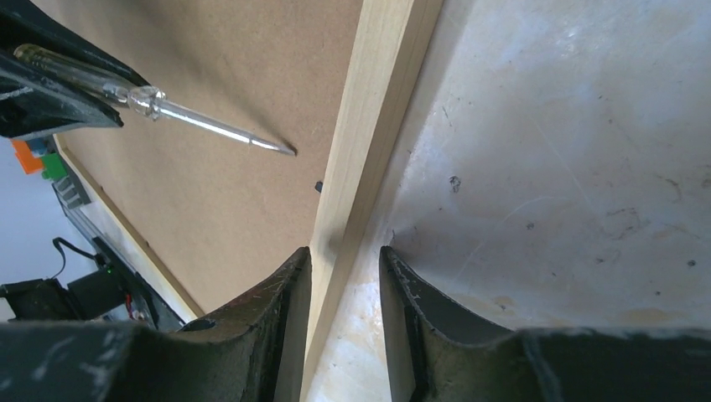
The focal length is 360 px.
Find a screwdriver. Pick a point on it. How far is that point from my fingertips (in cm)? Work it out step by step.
Where the fingertips would meet: at (346, 253), depth ~ 14.9 cm
Screwdriver: at (110, 87), depth ~ 15.6 cm
Forward = object depth - fingertip depth = 15.6 - 14.9 = 0.7 cm
Right of the fingertips ~ -10.3 cm
Down from the fingertips ~ -7.1 cm
Total distance = sqrt(forward**2 + right**2 + down**2) = sqrt(0.7**2 + (-10.3)**2 + (-7.1)**2) = 12.5 cm
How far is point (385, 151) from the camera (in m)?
0.126
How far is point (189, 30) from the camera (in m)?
0.173
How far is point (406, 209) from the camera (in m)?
0.136
